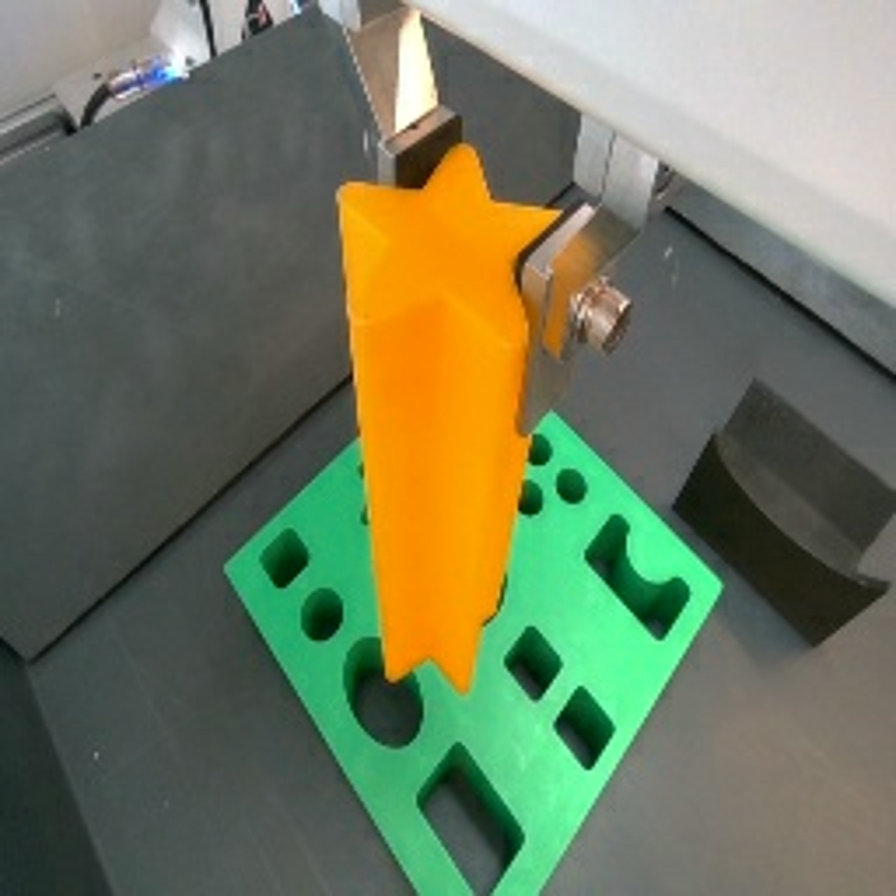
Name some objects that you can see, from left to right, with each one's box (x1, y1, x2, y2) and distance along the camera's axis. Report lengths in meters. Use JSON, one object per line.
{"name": "green board with holes", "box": [228, 416, 721, 896], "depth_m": 0.314}
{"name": "black curved block", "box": [676, 382, 896, 644], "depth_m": 0.427}

